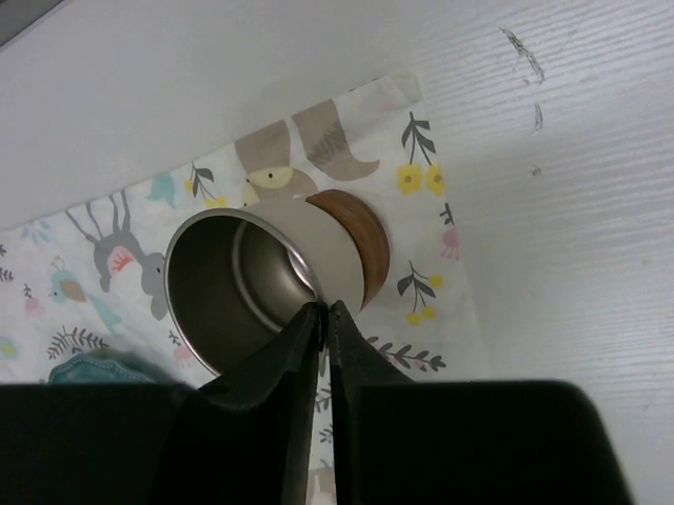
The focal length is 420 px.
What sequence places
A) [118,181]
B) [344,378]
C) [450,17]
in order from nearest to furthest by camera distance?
[344,378] < [450,17] < [118,181]

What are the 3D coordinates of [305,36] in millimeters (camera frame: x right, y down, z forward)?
(-16, -108, 204)

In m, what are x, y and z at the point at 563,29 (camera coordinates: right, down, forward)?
(0.090, -0.090, 0.164)

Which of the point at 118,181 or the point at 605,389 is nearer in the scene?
the point at 605,389

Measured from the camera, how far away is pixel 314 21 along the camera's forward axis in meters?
0.200

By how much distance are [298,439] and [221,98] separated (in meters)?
0.210

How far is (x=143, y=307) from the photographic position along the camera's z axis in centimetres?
30.0

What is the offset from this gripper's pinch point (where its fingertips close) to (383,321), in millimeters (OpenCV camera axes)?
(30, 17, 81)

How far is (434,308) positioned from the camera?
217 millimetres

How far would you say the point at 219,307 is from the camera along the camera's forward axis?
193mm

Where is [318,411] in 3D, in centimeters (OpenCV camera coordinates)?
(-0.2, 1.5, 4.1)

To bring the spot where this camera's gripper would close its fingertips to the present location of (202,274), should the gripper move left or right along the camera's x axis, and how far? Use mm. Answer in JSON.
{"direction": "left", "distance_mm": 56}

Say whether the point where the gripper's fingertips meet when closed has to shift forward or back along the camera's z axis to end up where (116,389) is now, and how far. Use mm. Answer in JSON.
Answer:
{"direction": "back", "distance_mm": 115}

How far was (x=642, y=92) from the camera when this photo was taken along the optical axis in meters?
0.160

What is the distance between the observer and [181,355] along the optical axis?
11.76 inches

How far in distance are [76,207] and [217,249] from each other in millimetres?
178

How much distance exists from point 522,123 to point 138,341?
294mm

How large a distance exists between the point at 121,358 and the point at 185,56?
0.232 meters

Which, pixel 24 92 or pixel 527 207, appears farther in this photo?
pixel 24 92

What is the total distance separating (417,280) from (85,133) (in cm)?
24.0

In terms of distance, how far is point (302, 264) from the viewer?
0.146m

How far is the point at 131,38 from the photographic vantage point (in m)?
0.244

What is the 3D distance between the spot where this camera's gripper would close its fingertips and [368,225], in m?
0.067

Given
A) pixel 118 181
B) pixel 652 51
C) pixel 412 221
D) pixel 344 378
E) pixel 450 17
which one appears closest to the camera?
pixel 344 378

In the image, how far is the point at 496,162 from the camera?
0.611ft

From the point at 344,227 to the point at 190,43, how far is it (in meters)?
0.141

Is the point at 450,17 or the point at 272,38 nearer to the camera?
the point at 450,17
